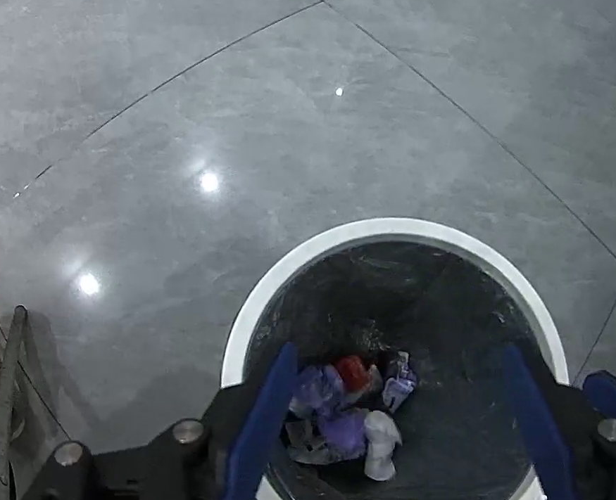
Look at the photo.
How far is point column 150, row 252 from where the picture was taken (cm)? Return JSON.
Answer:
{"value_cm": 55.1}
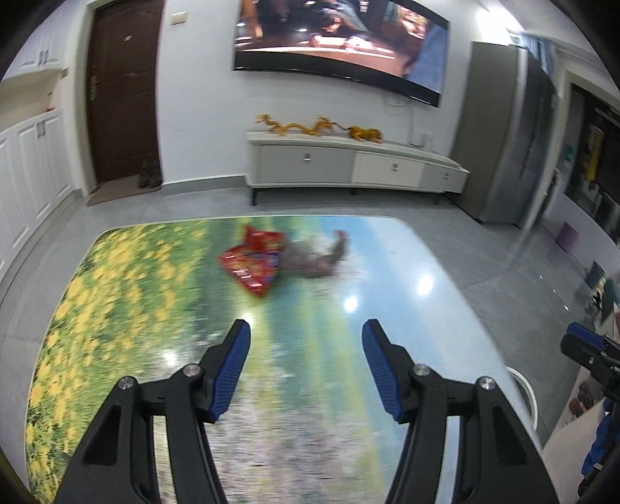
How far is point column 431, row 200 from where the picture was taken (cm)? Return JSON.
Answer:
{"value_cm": 184.2}
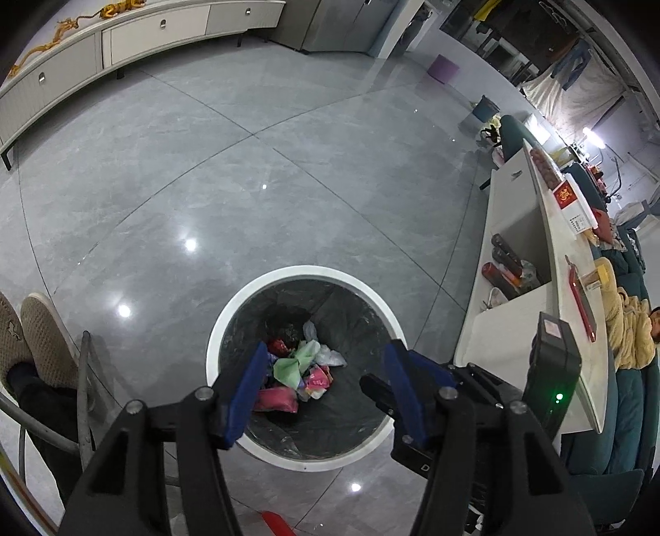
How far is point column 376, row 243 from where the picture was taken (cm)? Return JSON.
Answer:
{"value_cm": 71.6}
